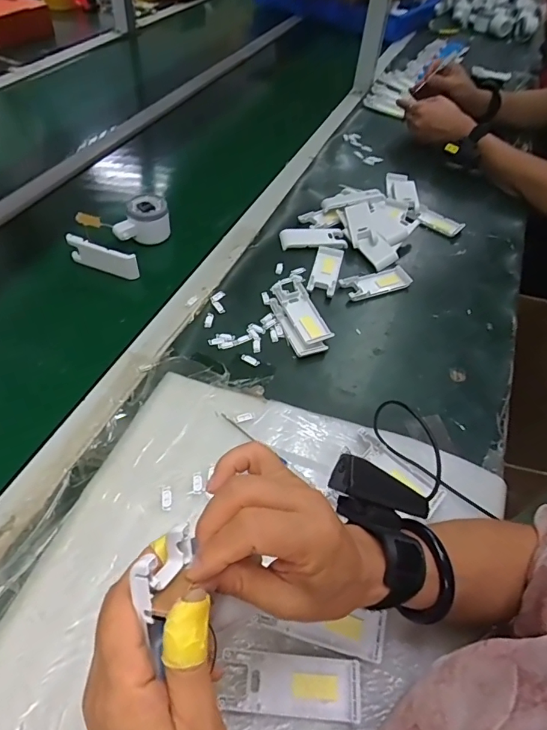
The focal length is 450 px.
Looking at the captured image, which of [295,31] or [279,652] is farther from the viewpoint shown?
[295,31]

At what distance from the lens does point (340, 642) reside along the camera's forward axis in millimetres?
365

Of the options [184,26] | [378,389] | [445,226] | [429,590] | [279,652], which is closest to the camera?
[429,590]

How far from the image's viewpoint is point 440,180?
0.91 m

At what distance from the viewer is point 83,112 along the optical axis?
4.631ft

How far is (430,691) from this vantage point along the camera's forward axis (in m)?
0.28

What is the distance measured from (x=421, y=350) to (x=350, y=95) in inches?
31.00

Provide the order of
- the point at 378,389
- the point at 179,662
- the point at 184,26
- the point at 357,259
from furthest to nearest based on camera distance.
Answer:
the point at 184,26
the point at 357,259
the point at 378,389
the point at 179,662

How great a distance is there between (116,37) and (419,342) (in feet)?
4.02

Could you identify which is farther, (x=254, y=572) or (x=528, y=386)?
(x=528, y=386)

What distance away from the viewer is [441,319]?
0.64m

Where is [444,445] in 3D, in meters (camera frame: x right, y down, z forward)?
(0.188, 0.089, 0.500)

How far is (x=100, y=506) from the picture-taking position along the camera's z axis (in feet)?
1.36

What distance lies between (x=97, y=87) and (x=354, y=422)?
4.555 feet

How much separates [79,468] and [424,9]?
176.7cm

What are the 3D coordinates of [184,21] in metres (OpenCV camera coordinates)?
(-0.299, -1.159, 1.531)

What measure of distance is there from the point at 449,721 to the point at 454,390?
358 mm

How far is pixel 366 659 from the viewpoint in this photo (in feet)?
1.17

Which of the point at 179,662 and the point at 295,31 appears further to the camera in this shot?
the point at 295,31

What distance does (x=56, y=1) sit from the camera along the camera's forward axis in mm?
1292

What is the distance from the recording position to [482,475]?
1.574 ft

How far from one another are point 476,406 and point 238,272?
0.36 meters

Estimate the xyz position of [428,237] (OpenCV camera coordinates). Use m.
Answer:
(0.256, -0.211, 0.751)
